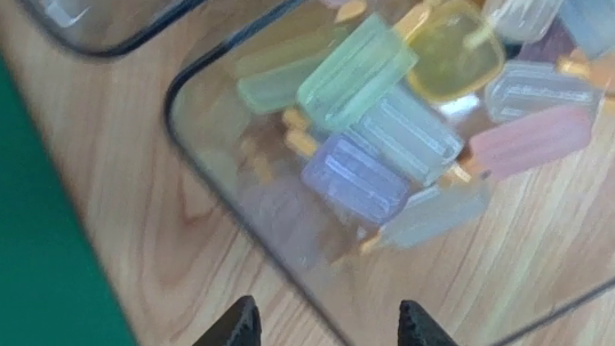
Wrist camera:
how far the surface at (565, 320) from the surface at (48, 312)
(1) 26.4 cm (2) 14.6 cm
2
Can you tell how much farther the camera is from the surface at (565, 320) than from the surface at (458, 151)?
3.0 cm
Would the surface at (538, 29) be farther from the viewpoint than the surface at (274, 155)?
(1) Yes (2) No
2
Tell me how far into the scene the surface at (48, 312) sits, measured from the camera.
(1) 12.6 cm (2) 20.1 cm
2
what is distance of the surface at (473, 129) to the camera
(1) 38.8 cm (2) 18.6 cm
2
